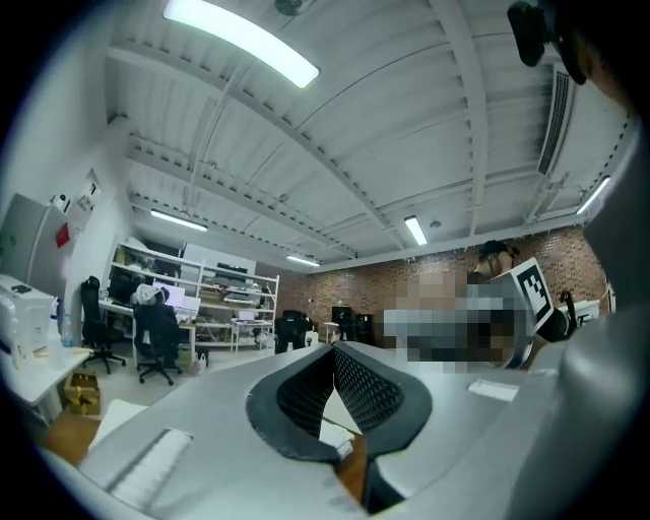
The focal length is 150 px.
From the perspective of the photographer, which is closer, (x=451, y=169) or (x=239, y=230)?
(x=451, y=169)

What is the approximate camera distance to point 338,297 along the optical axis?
4734 millimetres

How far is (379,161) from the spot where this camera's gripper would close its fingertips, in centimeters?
209.6

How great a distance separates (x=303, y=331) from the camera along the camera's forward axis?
220.5 cm

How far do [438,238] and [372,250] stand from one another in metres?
1.82

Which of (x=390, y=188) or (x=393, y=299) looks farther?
(x=393, y=299)

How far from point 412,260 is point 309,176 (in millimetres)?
3094

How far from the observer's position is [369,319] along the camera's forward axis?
3.64m

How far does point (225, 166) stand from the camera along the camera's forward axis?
1.65 metres

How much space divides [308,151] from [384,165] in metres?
0.95

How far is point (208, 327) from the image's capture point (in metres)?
2.71

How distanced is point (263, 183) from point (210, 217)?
185.3 cm

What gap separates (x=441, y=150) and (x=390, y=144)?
634mm

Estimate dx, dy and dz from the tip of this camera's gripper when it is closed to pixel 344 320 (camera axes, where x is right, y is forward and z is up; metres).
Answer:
(0.330, 3.088, -1.179)

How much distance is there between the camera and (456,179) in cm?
164.4

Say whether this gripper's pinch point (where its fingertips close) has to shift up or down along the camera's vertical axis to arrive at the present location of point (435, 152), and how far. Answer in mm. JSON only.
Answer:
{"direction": "up", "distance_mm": 1359}

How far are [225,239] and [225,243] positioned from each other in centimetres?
10.9

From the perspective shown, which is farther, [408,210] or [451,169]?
[408,210]

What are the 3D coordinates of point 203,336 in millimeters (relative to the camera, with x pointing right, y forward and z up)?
(-2717, 2589, -1586)

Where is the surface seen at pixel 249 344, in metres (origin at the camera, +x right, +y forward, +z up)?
(-1.915, 3.191, -1.953)

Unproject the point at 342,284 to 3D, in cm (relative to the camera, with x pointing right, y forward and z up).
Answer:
(42.5, 474.7, -66.8)

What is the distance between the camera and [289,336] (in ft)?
6.94

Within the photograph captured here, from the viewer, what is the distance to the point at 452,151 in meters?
1.27

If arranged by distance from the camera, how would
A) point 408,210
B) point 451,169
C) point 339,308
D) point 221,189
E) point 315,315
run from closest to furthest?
point 451,169 < point 221,189 < point 408,210 < point 339,308 < point 315,315

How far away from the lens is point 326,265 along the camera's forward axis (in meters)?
5.33

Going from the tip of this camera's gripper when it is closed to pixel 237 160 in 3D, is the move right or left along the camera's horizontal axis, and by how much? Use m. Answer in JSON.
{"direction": "left", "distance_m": 1.201}

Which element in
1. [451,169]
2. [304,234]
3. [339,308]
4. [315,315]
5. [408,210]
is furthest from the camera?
[315,315]
